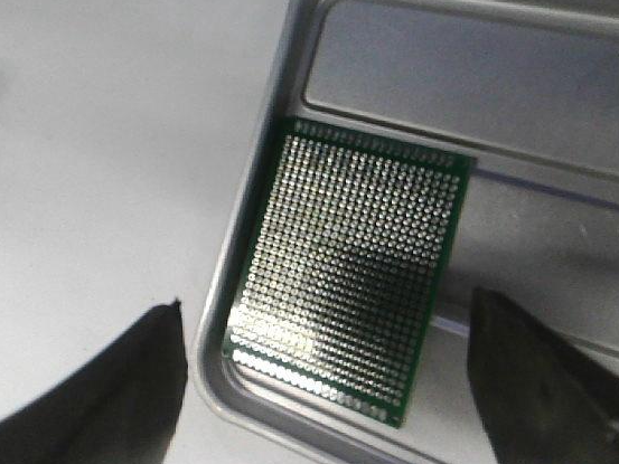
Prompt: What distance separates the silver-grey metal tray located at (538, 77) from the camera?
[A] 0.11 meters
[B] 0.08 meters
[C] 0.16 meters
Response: C

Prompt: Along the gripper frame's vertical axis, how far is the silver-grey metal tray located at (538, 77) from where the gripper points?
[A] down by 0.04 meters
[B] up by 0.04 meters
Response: B

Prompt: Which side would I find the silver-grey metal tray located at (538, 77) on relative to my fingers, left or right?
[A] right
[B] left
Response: A

